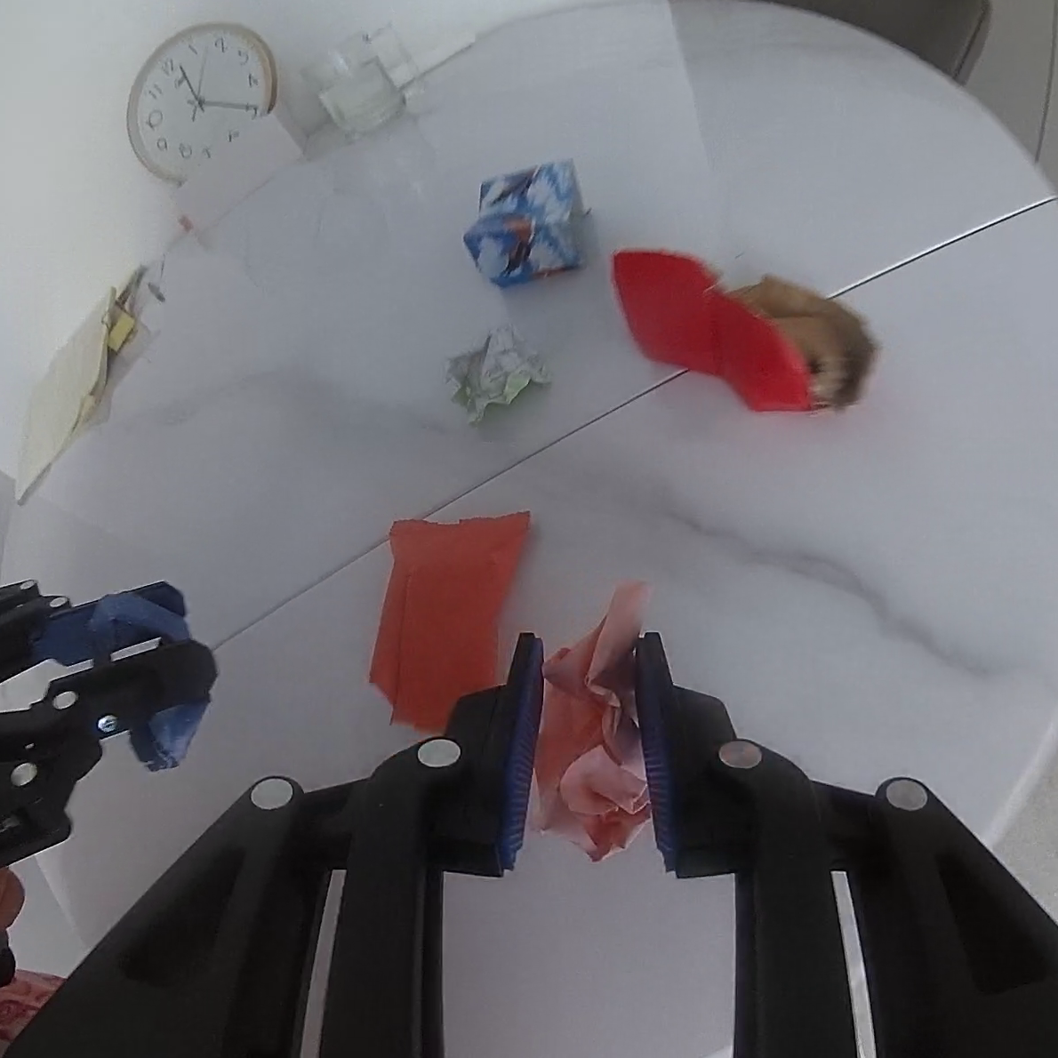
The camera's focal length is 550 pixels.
Between the flat orange wrapper @ x=447, y=610 and the white paper ball @ x=496, y=372, the distance is 0.10 m.
Between the crumpled pink paper @ x=598, y=757 and the crushed red carton @ x=714, y=334, the distance is 0.14 m.
To grasp the white paper ball, the gripper must open about 0.04 m.
Seen from the camera, of the white paper ball and the crumpled pink paper the further one is the white paper ball.
